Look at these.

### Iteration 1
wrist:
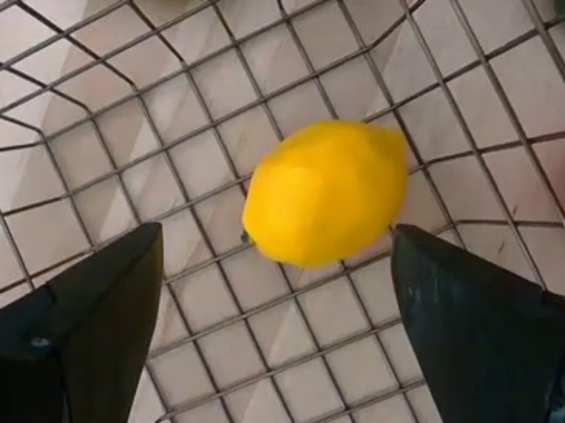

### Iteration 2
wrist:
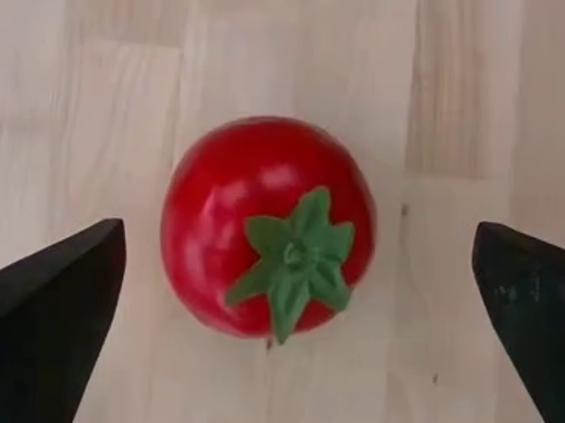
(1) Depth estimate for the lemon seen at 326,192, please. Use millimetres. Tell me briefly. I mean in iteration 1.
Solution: 182 mm.
